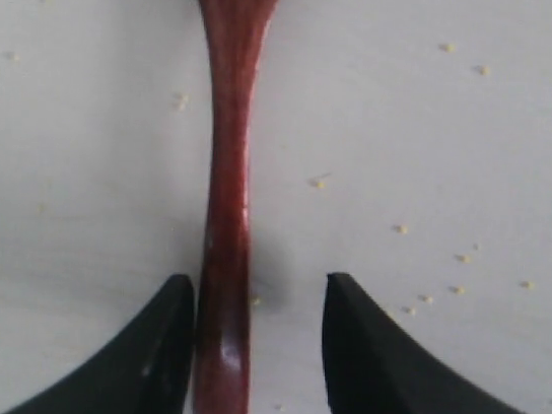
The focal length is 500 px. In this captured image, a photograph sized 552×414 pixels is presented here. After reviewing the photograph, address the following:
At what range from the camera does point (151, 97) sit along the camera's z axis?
4.52 inches

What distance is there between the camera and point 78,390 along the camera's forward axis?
0.072 m

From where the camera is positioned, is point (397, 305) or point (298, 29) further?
point (397, 305)

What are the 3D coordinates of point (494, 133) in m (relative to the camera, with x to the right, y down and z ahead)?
(0.052, -0.018, 0.120)

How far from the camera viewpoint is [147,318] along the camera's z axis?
0.308 ft

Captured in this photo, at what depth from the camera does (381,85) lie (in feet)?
0.379

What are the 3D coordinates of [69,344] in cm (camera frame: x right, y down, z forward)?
(-5.6, 3.7, 13.8)

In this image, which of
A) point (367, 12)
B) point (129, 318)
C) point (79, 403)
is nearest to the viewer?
point (79, 403)

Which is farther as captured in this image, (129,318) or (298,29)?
(129,318)

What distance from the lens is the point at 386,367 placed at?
81mm

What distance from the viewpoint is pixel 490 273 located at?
0.133m

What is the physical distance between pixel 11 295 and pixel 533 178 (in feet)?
0.446

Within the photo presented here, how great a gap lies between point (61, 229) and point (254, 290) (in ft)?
0.170

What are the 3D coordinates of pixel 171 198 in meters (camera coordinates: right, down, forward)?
(-0.026, -0.002, 0.124)

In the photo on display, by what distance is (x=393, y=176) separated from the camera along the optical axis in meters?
0.123

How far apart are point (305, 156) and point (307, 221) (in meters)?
0.017

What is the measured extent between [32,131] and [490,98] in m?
0.108

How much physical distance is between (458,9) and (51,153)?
100 mm

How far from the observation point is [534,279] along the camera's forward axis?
134 mm

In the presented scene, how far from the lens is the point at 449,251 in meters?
0.131

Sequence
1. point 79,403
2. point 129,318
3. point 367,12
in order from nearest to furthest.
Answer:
1. point 79,403
2. point 367,12
3. point 129,318

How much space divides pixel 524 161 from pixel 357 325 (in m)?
0.062

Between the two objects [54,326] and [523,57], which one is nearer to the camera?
[523,57]
